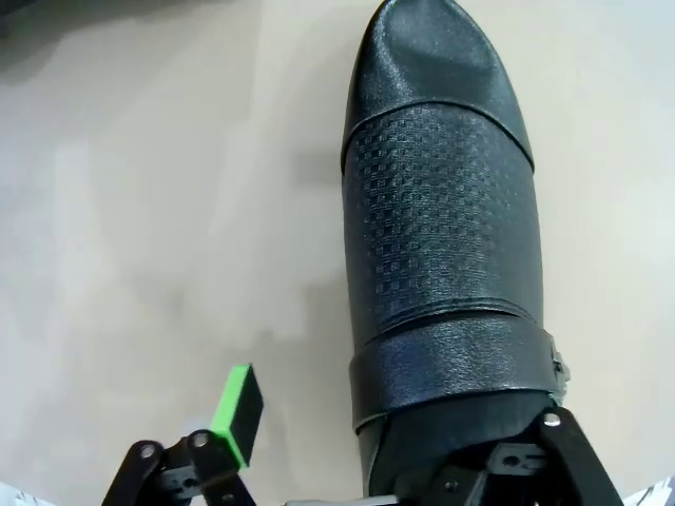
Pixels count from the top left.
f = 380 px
Operator: How far is the shoe located at (443, 242) from where the picture was taken in m? Number only.
Robot: 0.109
Operator: distance camera the point at (115, 86)
In m, please. Number only.
Robot: 0.161
Operator: Please determine how far apart the shoe located at (443, 242) and the point at (115, 86) are. In m, please. Number only.
Robot: 0.179
Operator: How far is the point at (179, 408) from the point at (307, 320) in m? Number only.
Robot: 0.091
Operator: How far does the point at (372, 244) sit from the point at (34, 287) in m? Number only.
Robot: 0.203
Operator: How far does the point at (361, 103) lie from the point of view of this shot in m? Number only.
Robot: 0.129
Operator: For this image, determine the depth of the point at (372, 244). In m, please. Number only.
Robot: 0.119
Operator: Find the depth of the point at (428, 39). In m, please. Number only.
Robot: 0.129
